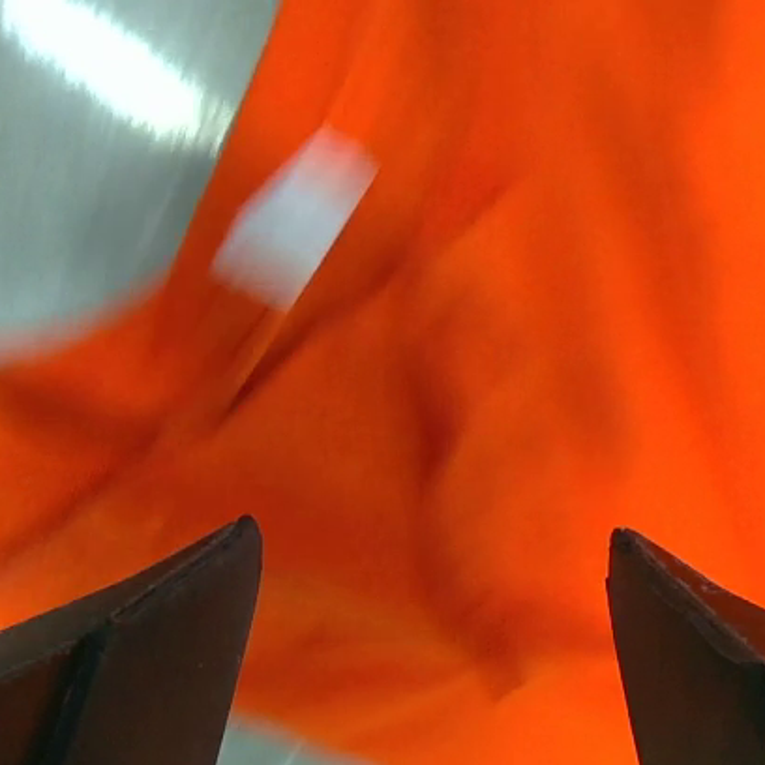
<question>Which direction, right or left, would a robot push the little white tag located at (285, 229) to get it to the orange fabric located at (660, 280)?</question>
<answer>right</answer>
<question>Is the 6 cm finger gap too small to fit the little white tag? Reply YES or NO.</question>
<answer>NO</answer>
